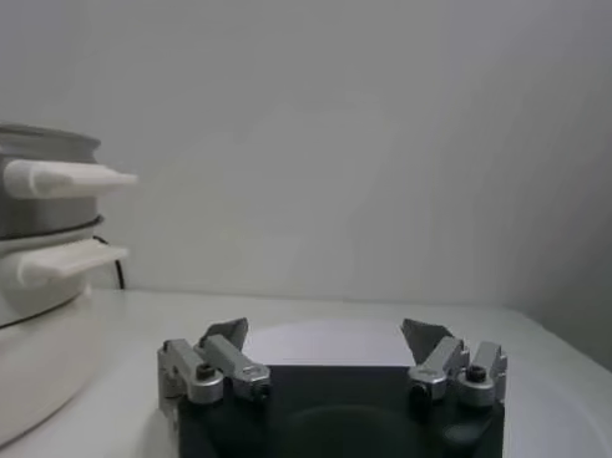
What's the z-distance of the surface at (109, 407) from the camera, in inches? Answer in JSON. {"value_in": 13.2}
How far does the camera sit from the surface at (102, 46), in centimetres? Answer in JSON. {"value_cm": 62.8}
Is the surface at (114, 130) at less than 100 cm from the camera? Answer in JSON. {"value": true}
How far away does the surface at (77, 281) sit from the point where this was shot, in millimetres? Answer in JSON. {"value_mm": 331}
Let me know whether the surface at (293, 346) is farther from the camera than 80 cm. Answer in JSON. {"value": false}
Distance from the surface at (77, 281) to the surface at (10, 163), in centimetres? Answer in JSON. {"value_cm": 11.2}
